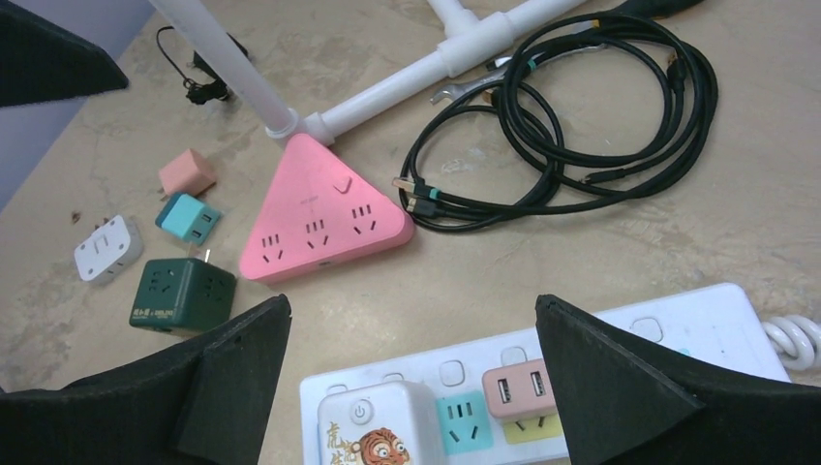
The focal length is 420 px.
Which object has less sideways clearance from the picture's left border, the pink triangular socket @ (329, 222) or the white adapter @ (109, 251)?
the white adapter
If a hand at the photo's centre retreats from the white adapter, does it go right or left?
right
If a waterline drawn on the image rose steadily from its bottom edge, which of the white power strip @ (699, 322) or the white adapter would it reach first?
the white power strip
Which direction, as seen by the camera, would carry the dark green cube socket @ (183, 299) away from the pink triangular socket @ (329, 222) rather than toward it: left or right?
left
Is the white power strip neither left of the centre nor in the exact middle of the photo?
yes
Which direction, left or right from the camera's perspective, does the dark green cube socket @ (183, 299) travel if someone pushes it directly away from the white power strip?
left
